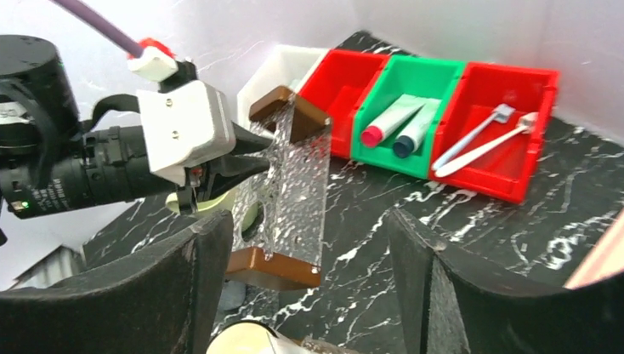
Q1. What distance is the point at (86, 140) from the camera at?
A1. About 26.5 cm.

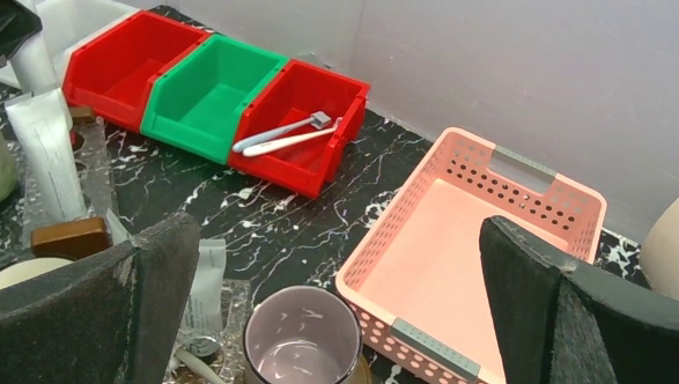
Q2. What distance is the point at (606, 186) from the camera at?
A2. About 64.5 cm.

